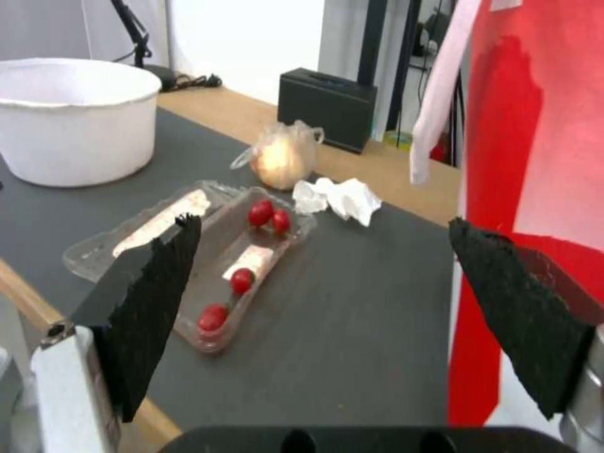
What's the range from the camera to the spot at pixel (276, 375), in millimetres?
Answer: It's 253 mm away.
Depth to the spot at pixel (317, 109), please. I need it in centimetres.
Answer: Estimated at 67.0 cm.
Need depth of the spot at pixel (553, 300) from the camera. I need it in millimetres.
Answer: The depth is 77 mm.
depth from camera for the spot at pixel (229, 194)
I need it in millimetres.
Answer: Its depth is about 439 mm.
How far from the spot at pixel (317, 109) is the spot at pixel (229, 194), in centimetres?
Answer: Approximately 31.1 cm.
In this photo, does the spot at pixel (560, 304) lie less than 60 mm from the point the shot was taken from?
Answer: No
